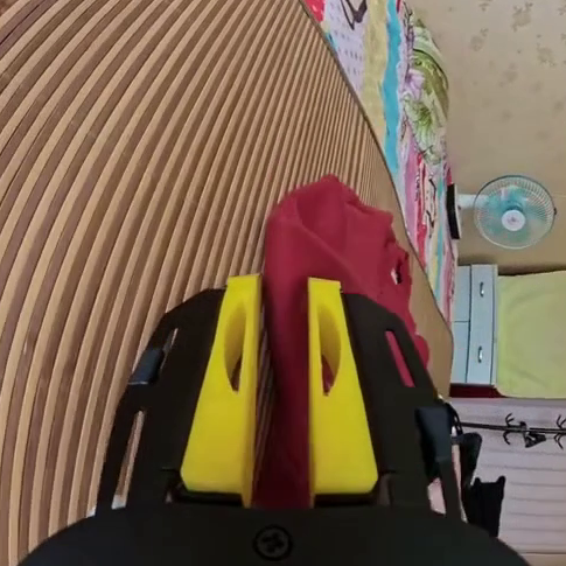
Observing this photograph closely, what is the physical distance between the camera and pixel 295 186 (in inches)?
7.88

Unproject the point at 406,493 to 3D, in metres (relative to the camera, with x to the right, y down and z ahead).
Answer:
(0.026, 0.044, 0.057)

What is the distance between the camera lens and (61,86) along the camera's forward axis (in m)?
0.081

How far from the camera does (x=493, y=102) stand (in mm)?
878

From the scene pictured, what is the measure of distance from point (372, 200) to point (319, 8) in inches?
7.84

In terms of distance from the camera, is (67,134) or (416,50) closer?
(67,134)

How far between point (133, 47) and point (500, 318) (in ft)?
7.724

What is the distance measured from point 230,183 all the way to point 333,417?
0.115 metres

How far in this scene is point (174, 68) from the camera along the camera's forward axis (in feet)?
0.388

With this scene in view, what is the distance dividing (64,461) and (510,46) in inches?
46.89

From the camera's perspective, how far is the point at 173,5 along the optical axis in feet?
0.374

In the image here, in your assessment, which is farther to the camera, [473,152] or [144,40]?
[473,152]

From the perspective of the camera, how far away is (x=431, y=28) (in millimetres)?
703

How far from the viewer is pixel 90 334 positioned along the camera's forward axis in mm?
94

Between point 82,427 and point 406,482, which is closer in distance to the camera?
point 406,482

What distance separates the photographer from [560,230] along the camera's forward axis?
4.706 feet

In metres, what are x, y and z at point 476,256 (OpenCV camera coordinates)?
(1.284, -0.181, 1.952)

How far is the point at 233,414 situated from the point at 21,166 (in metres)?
0.092

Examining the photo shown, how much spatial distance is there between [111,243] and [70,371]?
0.043 m

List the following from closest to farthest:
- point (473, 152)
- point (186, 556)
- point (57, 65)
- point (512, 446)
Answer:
1. point (186, 556)
2. point (57, 65)
3. point (473, 152)
4. point (512, 446)

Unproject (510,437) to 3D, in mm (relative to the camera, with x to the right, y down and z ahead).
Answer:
(1554, 1049, 1771)

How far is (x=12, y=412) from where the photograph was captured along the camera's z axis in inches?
2.75

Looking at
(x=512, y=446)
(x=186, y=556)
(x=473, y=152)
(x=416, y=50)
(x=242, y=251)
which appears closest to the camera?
(x=186, y=556)
